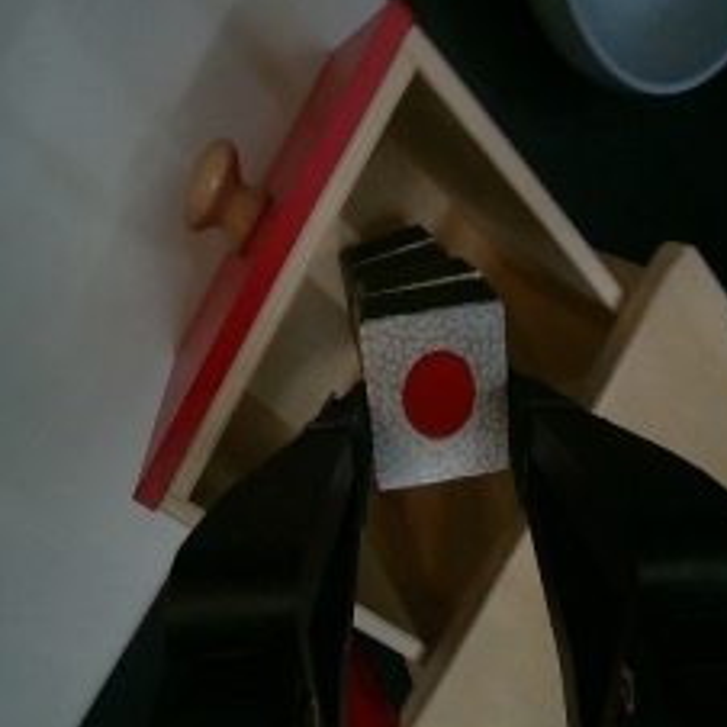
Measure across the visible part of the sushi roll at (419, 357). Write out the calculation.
Physical size ≈ 3.4 cm
Edges: (363, 366), (503, 345)
Size in the image = √((503 − 363)² + (366 − 345)²) = 142 px
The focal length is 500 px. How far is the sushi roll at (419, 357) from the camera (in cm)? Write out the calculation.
Distance = focal length × physical size ÷ size in the image = 500 × 3.4 ÷ 142 = 12.0 cm
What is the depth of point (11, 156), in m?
0.170
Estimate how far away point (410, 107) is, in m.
0.155
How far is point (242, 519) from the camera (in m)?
0.081
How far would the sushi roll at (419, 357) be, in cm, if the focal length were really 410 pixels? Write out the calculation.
Distance = focal length × physical size ÷ size in the image = 410 × 3.4 ÷ 142 = 9.8 cm
